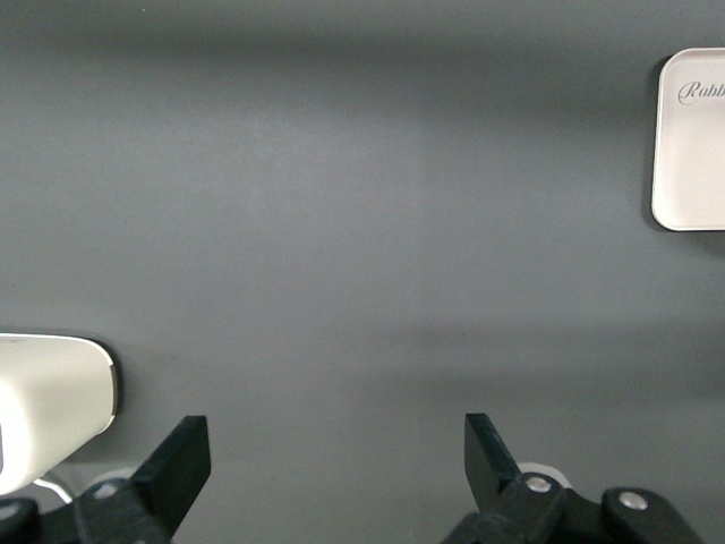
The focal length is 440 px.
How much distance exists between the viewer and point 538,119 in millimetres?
556

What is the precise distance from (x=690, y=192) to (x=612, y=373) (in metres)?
0.257

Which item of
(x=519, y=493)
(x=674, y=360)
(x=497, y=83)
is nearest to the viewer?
(x=519, y=493)

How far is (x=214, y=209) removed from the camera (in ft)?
1.875

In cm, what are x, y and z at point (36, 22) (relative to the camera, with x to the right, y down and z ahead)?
(-41.1, -31.8, 54.6)

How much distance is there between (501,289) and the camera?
22.88 inches

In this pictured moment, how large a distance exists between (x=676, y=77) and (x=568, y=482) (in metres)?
0.553

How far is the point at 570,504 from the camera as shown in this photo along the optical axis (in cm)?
10.2

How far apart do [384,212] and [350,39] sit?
220mm

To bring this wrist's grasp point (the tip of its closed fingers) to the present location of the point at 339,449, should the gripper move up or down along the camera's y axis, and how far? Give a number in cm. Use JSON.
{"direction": "down", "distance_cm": 17.8}

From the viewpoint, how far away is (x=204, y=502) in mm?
620

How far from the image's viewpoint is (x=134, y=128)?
560 mm

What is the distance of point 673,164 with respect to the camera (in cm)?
55.9

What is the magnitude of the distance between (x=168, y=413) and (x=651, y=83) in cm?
77.1

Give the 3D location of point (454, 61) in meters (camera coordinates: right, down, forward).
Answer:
(0.111, -0.270, 0.548)

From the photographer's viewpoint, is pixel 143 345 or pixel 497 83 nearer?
pixel 497 83

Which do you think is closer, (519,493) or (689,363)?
(519,493)

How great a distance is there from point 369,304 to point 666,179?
1.364 ft

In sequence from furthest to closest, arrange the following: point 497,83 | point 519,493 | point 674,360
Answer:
point 674,360
point 497,83
point 519,493

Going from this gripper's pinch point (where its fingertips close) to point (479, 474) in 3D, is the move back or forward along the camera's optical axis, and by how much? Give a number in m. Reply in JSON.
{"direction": "back", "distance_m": 0.032}

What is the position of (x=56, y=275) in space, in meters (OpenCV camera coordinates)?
(-0.416, -0.001, 0.583)

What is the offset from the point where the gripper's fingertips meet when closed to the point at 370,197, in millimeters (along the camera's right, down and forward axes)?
(17, -164, 404)

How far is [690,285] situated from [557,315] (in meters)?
0.180

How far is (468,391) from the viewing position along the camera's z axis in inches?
23.54

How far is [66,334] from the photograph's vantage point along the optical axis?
59.3 cm

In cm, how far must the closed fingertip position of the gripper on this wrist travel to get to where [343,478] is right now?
50.2

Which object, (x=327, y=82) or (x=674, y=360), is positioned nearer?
(x=327, y=82)
